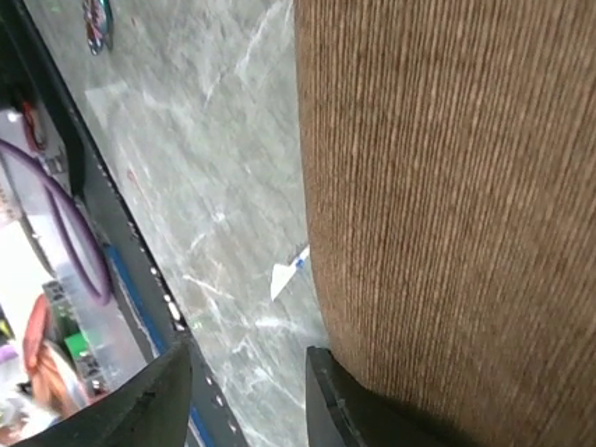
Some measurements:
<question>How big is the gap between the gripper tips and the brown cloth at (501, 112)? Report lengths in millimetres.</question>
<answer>99 mm</answer>
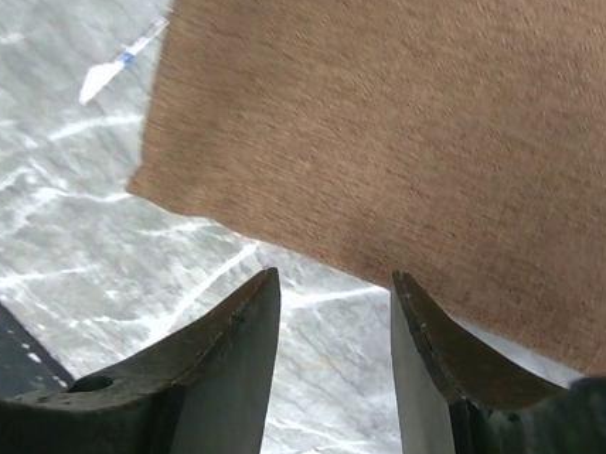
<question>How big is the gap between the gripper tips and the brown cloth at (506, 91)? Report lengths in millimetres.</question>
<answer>77 mm</answer>
